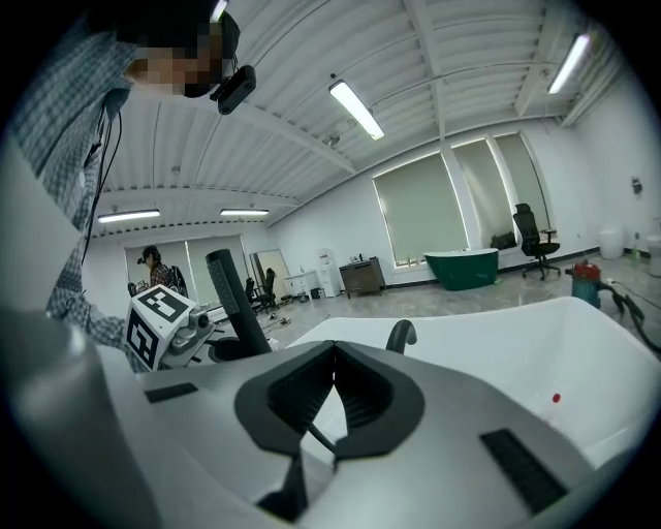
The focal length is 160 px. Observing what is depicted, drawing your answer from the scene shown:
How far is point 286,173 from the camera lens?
2934 millimetres

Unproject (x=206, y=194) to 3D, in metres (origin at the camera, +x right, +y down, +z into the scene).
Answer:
(-2.504, -1.309, 2.418)

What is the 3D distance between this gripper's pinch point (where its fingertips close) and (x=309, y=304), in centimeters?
401.3

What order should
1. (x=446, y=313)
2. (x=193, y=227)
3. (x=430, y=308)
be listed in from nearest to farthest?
(x=446, y=313)
(x=430, y=308)
(x=193, y=227)

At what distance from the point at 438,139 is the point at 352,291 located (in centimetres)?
394.5

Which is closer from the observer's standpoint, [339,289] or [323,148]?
[323,148]

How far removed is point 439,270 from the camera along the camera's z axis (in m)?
2.362

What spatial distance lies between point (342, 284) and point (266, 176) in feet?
10.719

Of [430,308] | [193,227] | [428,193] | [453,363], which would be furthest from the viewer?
[193,227]

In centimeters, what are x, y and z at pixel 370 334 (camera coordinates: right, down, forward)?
(23.0, 44.8, 87.6)

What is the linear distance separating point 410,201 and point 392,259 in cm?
136.8

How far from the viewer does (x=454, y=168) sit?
2380 millimetres

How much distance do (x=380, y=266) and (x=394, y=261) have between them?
1.112 ft

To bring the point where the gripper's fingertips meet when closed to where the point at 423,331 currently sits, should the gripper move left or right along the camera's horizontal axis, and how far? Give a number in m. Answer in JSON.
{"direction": "right", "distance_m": 0.491}

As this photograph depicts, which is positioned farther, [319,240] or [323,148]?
[319,240]

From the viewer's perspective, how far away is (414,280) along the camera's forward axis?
10.551 ft

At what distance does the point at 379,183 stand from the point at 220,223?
4.690 m

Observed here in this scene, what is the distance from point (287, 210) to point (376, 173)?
284.2 cm

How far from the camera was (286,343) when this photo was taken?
2052 mm

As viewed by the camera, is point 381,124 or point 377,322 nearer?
point 377,322

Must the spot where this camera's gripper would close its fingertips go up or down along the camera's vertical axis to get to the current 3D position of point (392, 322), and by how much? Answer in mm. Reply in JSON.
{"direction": "down", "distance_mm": 304}

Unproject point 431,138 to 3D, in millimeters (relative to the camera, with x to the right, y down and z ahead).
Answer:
(1956, -2418, 2275)

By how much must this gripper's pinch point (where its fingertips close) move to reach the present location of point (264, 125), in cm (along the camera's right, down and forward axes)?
(-82.8, -172.6, 134.8)

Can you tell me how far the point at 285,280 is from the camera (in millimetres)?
4842

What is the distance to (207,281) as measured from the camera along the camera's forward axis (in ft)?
12.489

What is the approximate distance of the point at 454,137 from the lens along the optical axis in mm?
2189

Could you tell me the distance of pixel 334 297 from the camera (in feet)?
13.413
